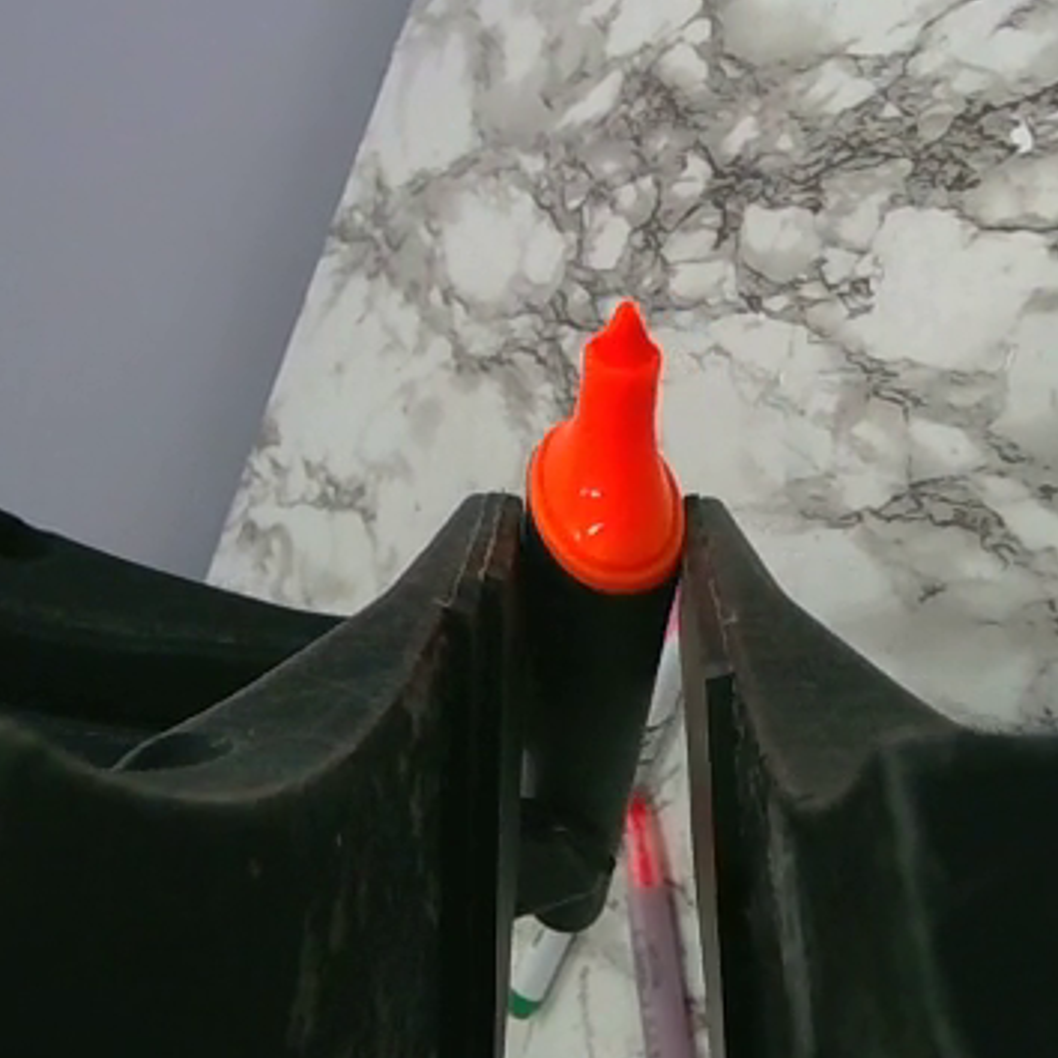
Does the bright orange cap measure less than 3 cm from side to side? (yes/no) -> Yes.
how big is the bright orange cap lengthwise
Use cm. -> 2.6
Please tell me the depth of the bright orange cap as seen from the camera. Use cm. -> 12.2
